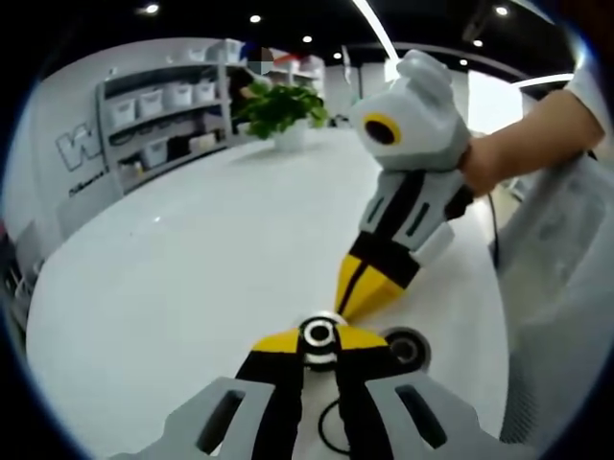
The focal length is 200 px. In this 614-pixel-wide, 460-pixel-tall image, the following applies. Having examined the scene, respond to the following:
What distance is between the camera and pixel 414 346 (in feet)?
0.348

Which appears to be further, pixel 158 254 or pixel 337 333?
pixel 158 254

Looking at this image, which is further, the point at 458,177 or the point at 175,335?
the point at 175,335

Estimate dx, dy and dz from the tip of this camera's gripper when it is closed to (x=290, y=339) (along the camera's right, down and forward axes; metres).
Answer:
(-0.015, -0.006, -0.023)

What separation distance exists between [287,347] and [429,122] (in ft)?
0.471

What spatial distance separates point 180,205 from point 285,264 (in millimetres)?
337

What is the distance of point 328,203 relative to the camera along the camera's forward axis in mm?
326

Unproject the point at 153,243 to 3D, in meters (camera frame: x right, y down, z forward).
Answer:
(-0.265, 0.013, 0.263)

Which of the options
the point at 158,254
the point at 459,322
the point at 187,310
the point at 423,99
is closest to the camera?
the point at 423,99

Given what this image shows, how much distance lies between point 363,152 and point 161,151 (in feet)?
6.865

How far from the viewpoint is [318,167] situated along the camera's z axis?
0.519 meters

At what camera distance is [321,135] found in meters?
1.172

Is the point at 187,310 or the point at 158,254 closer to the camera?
the point at 187,310

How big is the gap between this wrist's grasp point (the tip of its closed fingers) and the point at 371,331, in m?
0.049

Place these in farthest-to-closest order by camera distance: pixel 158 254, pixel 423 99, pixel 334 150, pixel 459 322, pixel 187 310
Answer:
pixel 334 150 → pixel 158 254 → pixel 187 310 → pixel 459 322 → pixel 423 99

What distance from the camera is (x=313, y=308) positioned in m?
0.163

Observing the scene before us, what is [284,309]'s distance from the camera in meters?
0.164

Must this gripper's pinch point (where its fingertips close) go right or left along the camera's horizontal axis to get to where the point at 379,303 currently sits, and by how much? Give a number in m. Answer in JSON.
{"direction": "right", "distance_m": 0.039}

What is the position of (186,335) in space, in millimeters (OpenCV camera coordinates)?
(-110, 87, 136)

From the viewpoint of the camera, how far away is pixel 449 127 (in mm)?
91

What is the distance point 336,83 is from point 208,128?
116.99 inches

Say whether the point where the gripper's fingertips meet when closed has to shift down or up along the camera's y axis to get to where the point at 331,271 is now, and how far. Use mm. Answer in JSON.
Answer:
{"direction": "up", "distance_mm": 23}

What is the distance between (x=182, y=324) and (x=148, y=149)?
223.6 cm

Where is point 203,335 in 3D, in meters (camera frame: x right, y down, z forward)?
(-0.092, 0.084, 0.138)

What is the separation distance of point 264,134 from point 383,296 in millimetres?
760

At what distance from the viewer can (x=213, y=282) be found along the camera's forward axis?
192 millimetres

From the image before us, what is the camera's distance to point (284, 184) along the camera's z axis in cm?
41.8
